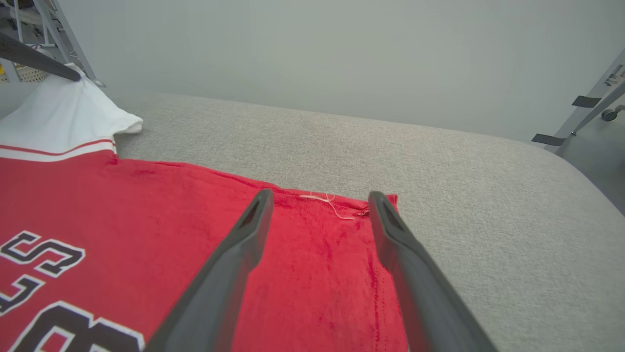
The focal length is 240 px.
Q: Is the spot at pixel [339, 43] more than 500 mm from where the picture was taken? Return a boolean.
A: false
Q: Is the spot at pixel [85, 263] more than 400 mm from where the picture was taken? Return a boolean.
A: false
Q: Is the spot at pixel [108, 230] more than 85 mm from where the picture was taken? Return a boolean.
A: true
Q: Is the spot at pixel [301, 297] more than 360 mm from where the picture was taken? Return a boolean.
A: false
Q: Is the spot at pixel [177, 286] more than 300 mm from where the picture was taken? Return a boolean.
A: false
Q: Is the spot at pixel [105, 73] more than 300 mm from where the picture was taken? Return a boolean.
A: true
